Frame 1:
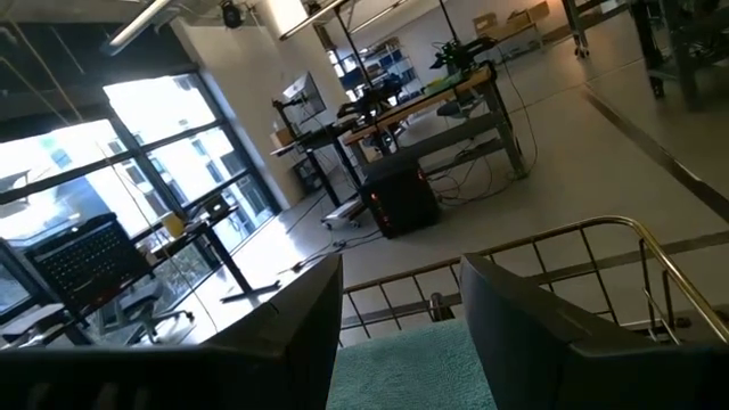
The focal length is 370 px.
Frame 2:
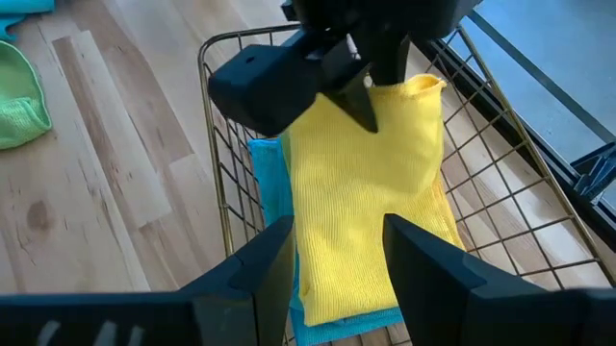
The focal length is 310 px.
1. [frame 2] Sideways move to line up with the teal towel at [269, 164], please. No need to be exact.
Something like 54 mm left.
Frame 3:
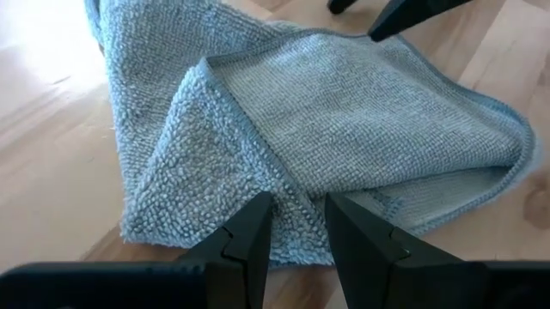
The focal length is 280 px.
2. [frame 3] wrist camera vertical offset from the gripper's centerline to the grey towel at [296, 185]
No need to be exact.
I'd say 6 mm up.
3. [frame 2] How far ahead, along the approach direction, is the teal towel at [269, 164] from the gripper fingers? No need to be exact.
Looks like 199 mm.
